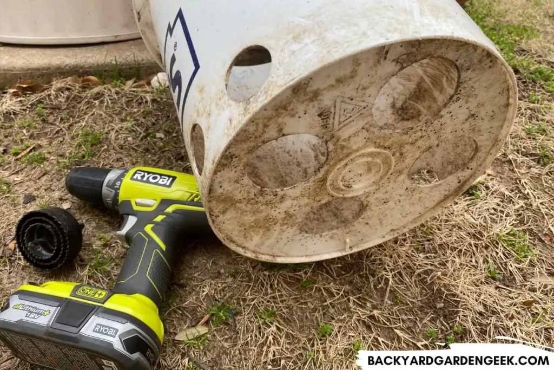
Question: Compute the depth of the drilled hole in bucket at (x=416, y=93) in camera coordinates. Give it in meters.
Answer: It's 0.539m away.

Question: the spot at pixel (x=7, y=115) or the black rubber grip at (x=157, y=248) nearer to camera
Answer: The black rubber grip at (x=157, y=248), by the look of it.

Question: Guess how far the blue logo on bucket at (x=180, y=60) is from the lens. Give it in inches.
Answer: 20.0in.

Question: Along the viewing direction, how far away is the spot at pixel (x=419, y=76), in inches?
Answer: I'd say 21.2in.

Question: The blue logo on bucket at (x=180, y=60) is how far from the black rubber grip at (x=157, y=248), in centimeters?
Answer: Roughly 15.8cm in a straight line.

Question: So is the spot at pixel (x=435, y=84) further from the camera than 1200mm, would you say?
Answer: No.

